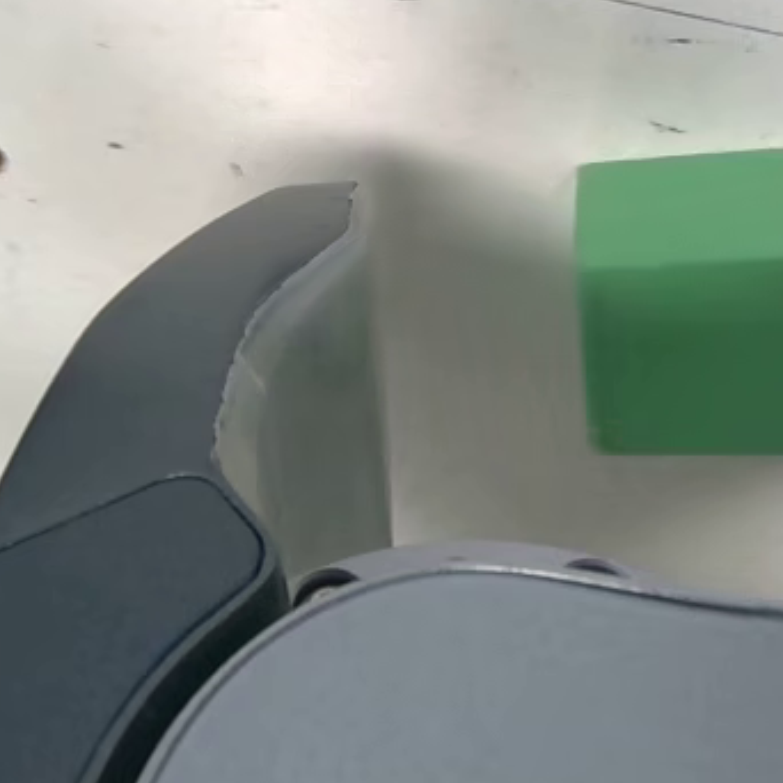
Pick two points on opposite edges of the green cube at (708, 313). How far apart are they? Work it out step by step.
Actual size ~ 5.4 cm
Edge pixels: (708, 154), (708, 452)
Size in pixels = 452 - 154 = 298 px
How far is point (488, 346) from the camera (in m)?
0.20
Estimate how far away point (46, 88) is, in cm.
19.2
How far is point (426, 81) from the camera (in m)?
0.17
